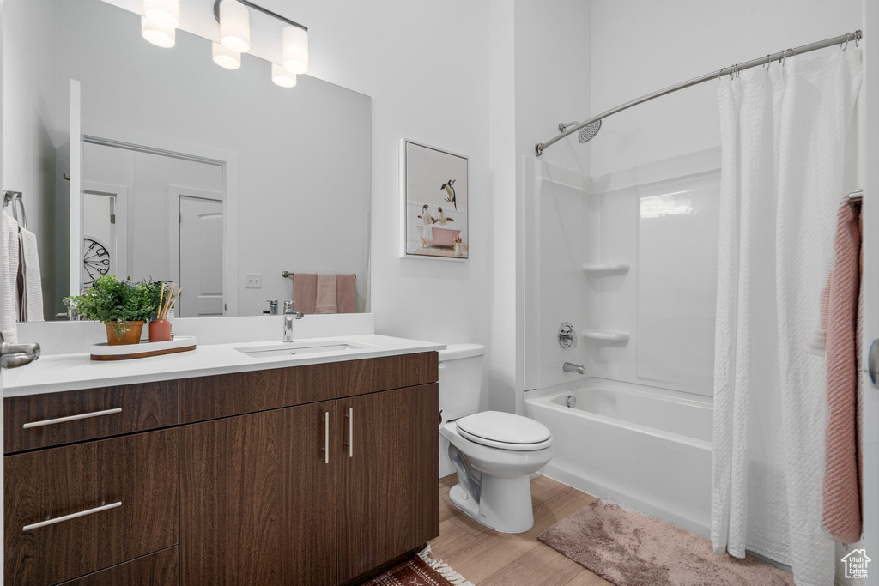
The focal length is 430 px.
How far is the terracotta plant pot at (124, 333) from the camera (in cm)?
129.9
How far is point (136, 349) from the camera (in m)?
1.271
